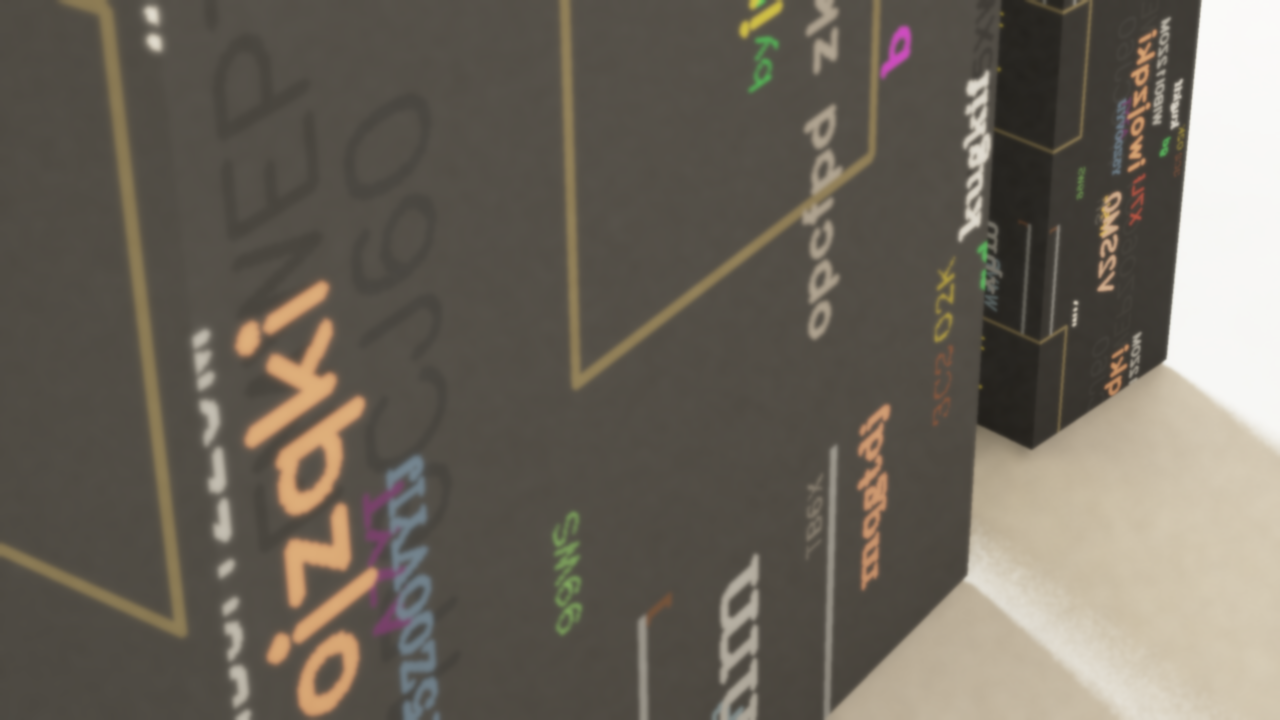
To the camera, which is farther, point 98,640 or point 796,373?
point 796,373

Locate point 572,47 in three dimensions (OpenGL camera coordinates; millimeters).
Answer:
(-7, 34, -316)

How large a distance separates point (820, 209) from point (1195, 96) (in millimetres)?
236

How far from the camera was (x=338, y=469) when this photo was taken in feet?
0.993

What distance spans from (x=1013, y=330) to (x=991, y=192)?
0.024 metres

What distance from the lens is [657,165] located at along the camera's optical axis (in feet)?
1.109

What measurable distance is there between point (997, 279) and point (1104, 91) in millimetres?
36

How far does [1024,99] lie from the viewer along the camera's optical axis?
1.488 feet

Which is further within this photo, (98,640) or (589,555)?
(589,555)

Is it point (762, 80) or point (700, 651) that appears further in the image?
point (700, 651)

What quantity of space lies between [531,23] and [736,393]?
79 millimetres

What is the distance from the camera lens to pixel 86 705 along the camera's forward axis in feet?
1.036

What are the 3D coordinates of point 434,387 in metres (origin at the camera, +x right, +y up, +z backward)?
(-0.022, -0.003, -0.313)

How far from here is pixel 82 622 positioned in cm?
30.9

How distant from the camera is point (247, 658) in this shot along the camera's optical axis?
11.78 inches

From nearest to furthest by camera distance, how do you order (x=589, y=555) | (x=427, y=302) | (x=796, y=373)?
1. (x=427, y=302)
2. (x=589, y=555)
3. (x=796, y=373)

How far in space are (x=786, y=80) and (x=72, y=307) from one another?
10.7 cm

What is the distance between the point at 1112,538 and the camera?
18.24 inches

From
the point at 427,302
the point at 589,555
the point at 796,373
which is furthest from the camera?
the point at 796,373

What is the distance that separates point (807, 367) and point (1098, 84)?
9.6 centimetres

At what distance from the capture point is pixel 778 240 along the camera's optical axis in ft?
1.209

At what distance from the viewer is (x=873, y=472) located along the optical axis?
413 millimetres

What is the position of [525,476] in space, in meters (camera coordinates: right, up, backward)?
(-0.013, -0.013, -0.334)
